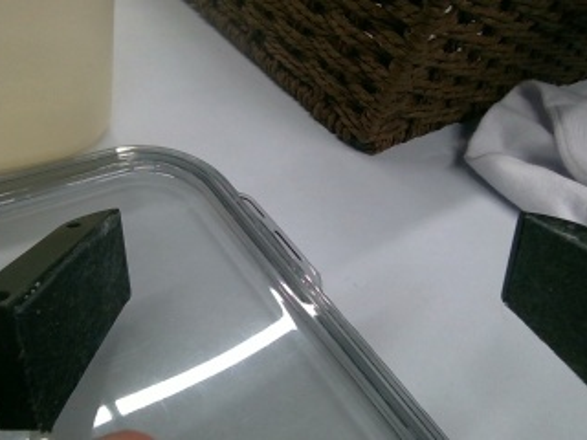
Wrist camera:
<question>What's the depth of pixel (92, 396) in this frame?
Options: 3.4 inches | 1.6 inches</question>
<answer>3.4 inches</answer>
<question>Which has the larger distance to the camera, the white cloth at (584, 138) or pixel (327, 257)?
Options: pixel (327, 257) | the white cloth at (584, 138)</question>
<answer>the white cloth at (584, 138)</answer>
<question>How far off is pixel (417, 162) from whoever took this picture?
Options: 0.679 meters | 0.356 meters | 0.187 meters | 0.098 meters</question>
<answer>0.187 meters</answer>
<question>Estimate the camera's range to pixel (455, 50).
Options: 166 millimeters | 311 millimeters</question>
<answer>166 millimeters</answer>
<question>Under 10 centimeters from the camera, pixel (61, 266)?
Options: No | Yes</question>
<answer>Yes</answer>
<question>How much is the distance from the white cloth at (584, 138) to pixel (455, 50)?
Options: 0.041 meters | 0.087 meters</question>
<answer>0.087 meters</answer>
